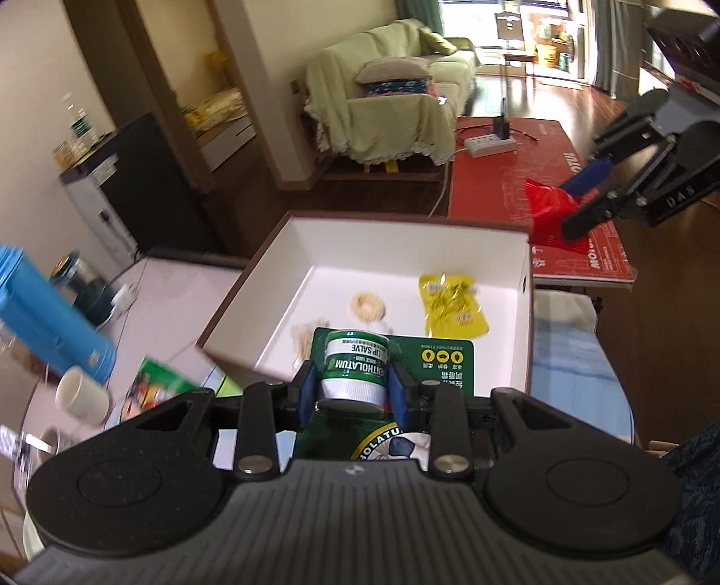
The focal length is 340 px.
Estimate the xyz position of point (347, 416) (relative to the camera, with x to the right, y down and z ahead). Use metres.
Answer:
(-0.003, 0.060, 0.147)

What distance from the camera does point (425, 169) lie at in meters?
2.02

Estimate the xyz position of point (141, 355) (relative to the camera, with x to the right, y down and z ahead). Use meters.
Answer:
(-0.396, 0.127, 0.524)

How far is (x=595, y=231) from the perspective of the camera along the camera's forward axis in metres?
0.58

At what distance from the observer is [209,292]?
59.4 cm

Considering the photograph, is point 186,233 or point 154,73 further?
point 154,73

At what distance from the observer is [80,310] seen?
56.2cm

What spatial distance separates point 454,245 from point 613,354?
1.12m

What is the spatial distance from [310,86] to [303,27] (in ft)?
1.85

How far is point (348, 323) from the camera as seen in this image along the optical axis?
0.47 meters

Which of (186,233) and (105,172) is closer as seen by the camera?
(105,172)

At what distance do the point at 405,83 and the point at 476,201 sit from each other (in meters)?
1.44

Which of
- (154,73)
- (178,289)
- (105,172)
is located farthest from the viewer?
(154,73)

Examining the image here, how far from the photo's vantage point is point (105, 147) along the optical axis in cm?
69.1

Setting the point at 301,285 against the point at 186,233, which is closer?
the point at 301,285

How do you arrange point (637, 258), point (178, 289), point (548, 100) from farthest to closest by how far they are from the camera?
point (548, 100) > point (637, 258) > point (178, 289)

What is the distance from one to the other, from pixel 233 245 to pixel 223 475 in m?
2.10

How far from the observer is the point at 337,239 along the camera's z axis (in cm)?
49.1

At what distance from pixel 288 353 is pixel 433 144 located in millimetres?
1664

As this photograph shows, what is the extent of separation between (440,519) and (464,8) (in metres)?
5.04

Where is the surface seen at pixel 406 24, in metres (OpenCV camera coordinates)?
(0.536, -2.708, 2.650)

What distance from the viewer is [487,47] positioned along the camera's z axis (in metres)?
3.40

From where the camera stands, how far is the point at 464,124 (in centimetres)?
103.1
